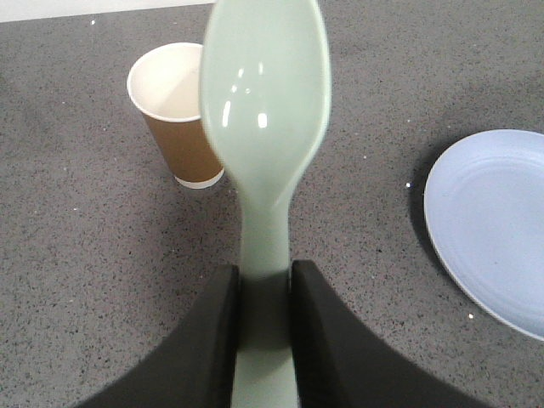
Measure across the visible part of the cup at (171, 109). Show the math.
True size ≈ 13.6 cm
Opposite edges: (161, 47), (184, 185)
Size in pixels = √((184 - 161)² + (185 - 47)²) = 140 px
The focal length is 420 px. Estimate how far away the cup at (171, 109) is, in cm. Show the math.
Distance = focal length × true size / size in pixels = 420 × 13.6 / 140 = 40.8 cm
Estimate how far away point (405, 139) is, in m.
0.476
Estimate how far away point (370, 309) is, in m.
0.378
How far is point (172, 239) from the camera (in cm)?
40.6
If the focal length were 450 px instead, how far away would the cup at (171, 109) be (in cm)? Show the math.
Distance = focal length × true size / size in pixels = 450 × 13.6 / 140 = 43.7 cm
